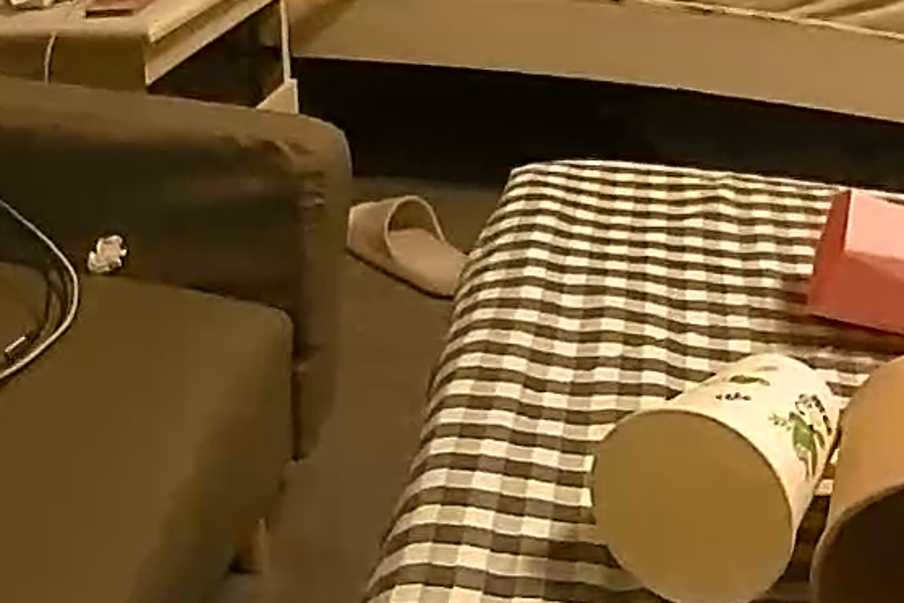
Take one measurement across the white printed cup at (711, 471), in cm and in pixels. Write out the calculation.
True size: about 6.8 cm
Edge pixels: (611, 428), (808, 513)
Size in pixels = sqrt((808 - 611)^2 + (513 - 428)^2) = 215 px
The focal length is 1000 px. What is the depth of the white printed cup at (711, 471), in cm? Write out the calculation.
Distance = focal length * true size / size in pixels = 1000 * 6.8 / 215 = 31.6 cm
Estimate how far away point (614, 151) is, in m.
1.827
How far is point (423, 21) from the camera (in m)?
1.468
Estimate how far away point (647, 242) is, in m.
0.534
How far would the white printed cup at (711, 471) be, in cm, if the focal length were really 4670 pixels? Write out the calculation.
Distance = focal length * true size / size in pixels = 4670 * 6.8 / 215 = 147.7 cm
